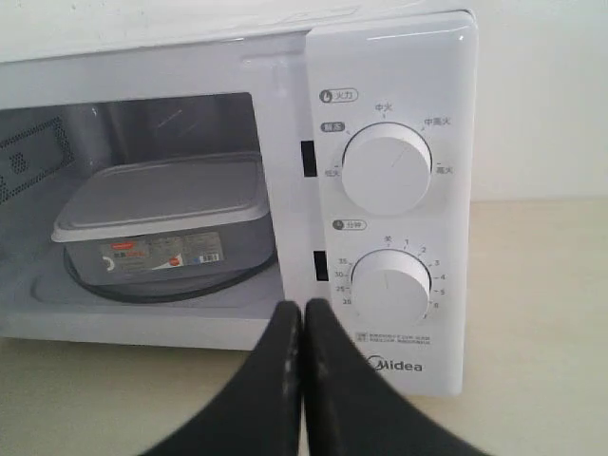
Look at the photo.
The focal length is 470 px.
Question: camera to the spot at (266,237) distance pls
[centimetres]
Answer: 39.0 centimetres from the camera.

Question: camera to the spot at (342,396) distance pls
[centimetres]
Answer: 7.4 centimetres from the camera.

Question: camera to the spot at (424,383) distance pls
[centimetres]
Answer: 30.8 centimetres from the camera.

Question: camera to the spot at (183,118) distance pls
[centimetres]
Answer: 58.7 centimetres from the camera.

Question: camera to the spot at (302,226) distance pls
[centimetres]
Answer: 30.2 centimetres from the camera.

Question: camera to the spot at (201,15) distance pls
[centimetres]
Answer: 54.2 centimetres from the camera.

